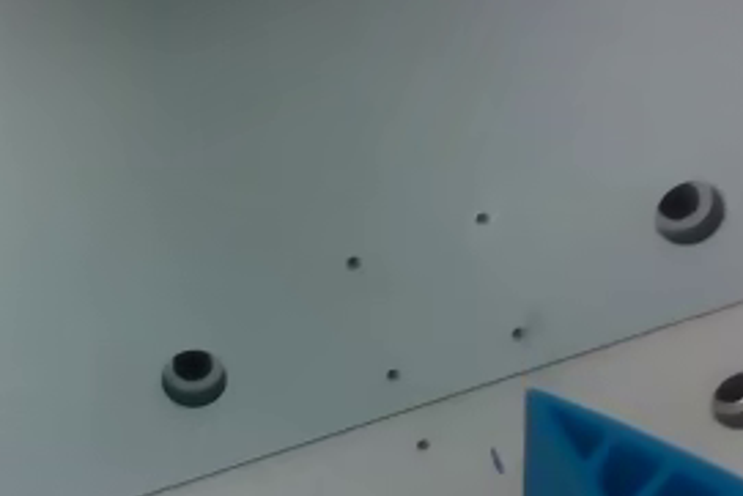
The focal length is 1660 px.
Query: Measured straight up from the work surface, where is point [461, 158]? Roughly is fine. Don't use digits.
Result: Zero centimetres.
